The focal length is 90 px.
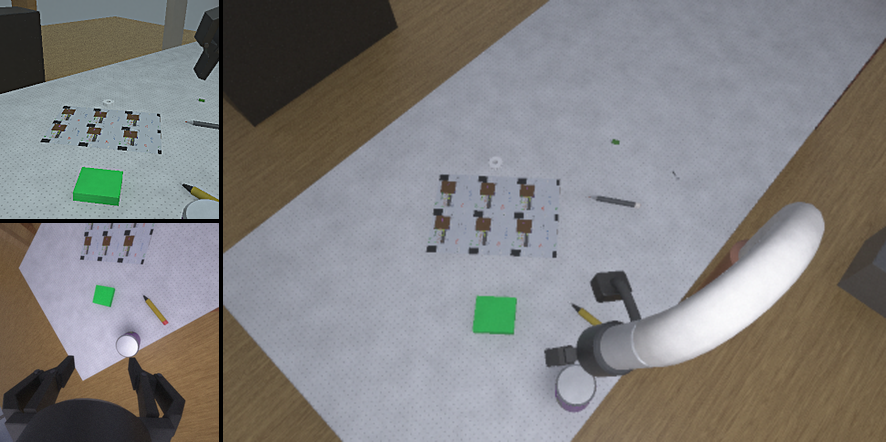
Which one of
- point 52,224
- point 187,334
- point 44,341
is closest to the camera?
point 52,224

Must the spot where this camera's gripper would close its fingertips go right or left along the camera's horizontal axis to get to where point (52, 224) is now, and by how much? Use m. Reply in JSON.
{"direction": "left", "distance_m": 0.287}

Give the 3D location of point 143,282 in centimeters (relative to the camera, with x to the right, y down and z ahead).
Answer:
(12.8, -19.1, 34.4)

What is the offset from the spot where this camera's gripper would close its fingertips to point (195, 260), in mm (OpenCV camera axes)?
(284, -269, 163)

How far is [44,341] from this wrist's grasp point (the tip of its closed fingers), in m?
1.85

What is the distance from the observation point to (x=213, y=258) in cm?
27.0

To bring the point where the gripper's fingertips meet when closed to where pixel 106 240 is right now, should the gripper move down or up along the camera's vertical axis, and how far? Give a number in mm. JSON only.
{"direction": "up", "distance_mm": 426}

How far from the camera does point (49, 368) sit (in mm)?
1611

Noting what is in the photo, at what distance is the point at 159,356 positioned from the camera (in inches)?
37.37

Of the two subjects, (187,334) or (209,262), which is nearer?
(209,262)

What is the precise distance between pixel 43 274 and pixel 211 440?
1.97 m

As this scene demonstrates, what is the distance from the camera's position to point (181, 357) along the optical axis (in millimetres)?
879

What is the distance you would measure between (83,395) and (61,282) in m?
1.54

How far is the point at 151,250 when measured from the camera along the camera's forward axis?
0.32 meters

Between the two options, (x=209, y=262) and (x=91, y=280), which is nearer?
(x=209, y=262)

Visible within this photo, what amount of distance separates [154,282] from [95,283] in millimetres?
247

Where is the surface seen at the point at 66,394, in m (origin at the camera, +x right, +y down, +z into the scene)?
(-0.731, 1.049, 1.524)

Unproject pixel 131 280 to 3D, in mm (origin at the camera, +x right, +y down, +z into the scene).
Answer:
(88, -209, 358)

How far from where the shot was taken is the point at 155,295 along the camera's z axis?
0.33 meters

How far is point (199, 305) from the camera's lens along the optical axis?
292mm

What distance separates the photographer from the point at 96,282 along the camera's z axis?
412mm

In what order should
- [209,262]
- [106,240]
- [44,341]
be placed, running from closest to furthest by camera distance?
1. [209,262]
2. [106,240]
3. [44,341]

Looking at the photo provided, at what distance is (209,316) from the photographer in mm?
776

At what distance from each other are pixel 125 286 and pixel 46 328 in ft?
5.33

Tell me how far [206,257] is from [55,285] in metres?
0.64

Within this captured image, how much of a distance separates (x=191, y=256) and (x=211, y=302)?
0.16 metres

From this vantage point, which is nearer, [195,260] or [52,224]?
[195,260]
